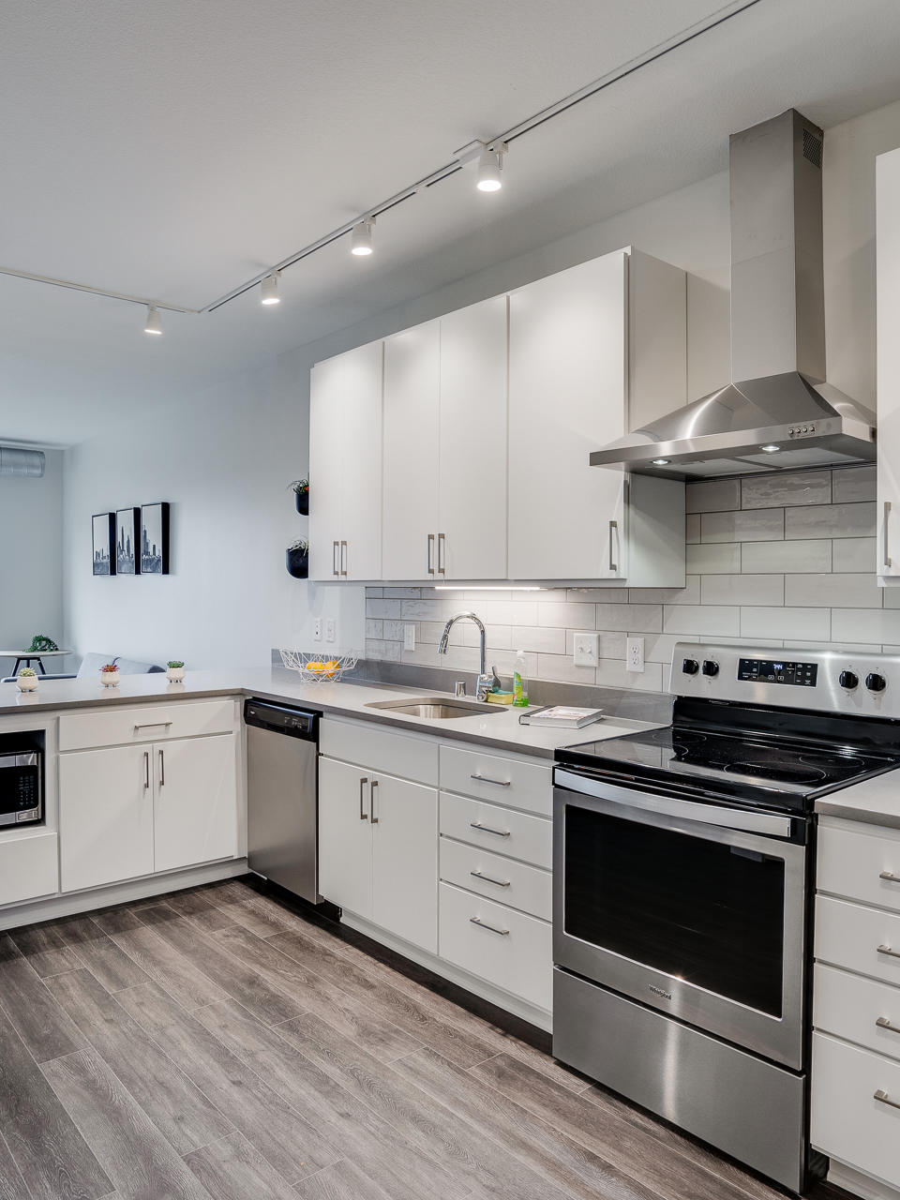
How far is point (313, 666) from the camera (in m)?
4.207
